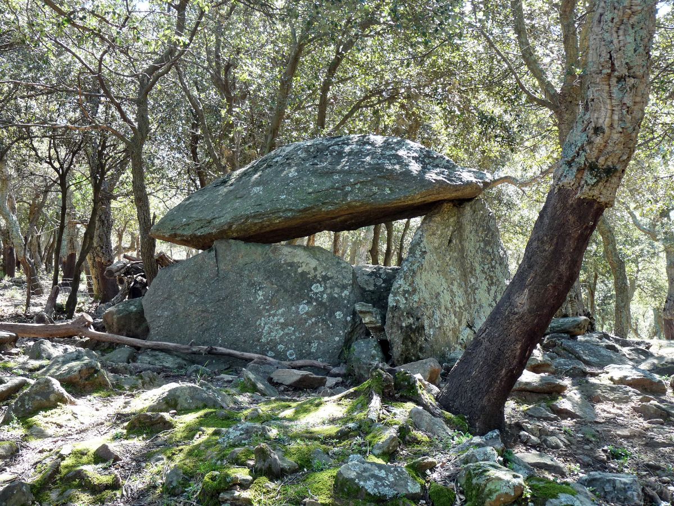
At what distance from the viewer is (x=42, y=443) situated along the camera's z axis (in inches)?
159

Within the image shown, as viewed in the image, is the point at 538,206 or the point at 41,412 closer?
the point at 41,412

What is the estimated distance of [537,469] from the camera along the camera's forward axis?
3791 mm

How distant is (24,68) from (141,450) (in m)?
11.4

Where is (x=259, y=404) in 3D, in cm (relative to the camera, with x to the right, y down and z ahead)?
(-74, 145, 516)

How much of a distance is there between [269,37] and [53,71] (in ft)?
15.9

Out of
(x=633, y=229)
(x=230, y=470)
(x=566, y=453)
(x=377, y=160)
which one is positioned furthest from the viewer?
(x=633, y=229)

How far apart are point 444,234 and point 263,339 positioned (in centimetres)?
326

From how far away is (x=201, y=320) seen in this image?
8.43m

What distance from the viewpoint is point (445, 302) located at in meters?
8.09

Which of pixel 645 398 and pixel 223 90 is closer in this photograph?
pixel 645 398

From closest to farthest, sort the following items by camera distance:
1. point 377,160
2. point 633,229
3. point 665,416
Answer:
point 665,416 < point 377,160 < point 633,229

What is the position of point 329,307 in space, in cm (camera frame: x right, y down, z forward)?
(-11, 83, 823)

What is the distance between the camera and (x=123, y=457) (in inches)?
145

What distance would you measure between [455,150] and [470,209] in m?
6.02

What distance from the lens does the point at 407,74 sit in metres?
13.1

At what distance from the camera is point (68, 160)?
48.7ft

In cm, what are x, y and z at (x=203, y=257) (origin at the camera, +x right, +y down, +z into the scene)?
(-223, 7, 897)

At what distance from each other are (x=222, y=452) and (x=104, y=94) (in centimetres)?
902

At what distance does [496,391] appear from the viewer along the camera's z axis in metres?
4.50

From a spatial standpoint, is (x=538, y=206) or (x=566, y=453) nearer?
(x=566, y=453)

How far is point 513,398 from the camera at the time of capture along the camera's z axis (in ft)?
18.5

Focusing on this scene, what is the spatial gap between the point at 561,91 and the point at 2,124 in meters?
10.8
